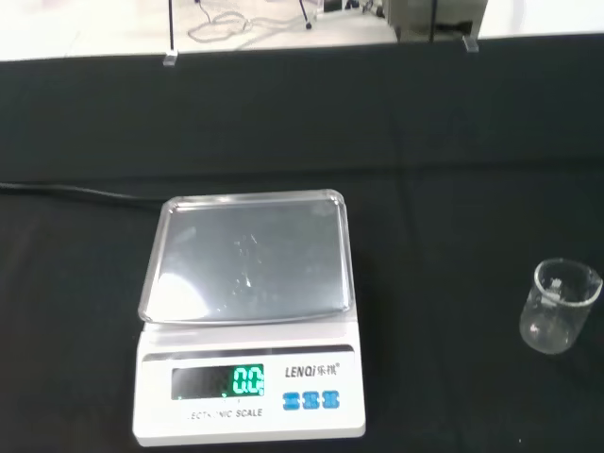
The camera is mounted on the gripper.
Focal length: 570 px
distance from camera to the spot at <231, 308> (centimetres)?
50.0 centimetres
Figure out the depth difference between the spot at <365, 74> and the closer spot at <236, 387>
Use centimetres.
42.7 centimetres
Say how far the spot at <236, 387> is from the spot at <150, 400>. Use centimetres.
7.0 centimetres
Does the spot at <150, 400> or the spot at <42, 16> sit farther from the camera?
the spot at <42, 16>
Tell me how far into the scene the spot at <45, 142> sits, measured from the camera. Use centimetres.
79.4 centimetres
Depth estimate for the spot at <328, 161>, please. Use centimetres.
74.8 centimetres
Distance of the spot at <328, 161> relative to the spot at <45, 142> (centimetres)?
38.9 centimetres
Length of the straight line joining the spot at <231, 308> and the spot at <42, 16> (centimetres)?
291.3 centimetres
